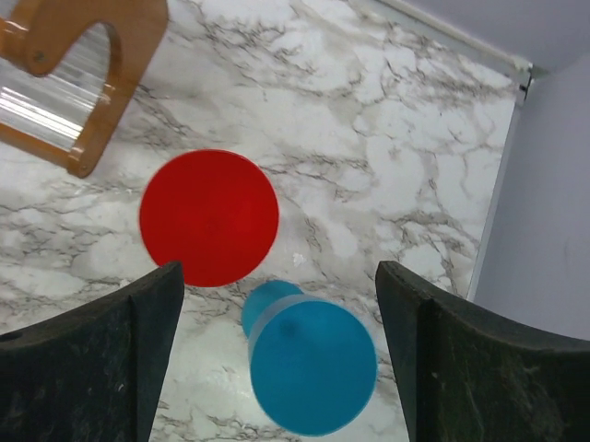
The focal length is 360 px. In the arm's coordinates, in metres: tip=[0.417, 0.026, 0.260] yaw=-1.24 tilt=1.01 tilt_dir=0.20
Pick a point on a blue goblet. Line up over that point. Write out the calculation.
Blue goblet: at (312, 378)
Going straight down, the gripper lands at: (258, 266)
Gap right in the picture ≈ 0.041 m
Gap up in the picture ≈ -0.077 m
Picture right, in the arm's axes = (cos(yaw), sin(yaw)) = (cos(-1.24), sin(-1.24)) = (0.325, -0.946)
Picture up, in the arm's axes = (-sin(yaw), cos(yaw)) = (0.946, 0.325)
Move = gap right × picture right + gap up × picture up = 0.041 × (0.325, -0.946) + (-0.077) × (0.946, 0.325) = (-0.060, -0.064) m
Target = tip + move = (0.417, 0.026) + (-0.060, -0.064) = (0.357, -0.038) m
Distance to move = √((-0.060)² + (-0.064)²) = 0.088 m
Already lined up (within 0.02 m)? 0.088 ≥ 0.02, so no
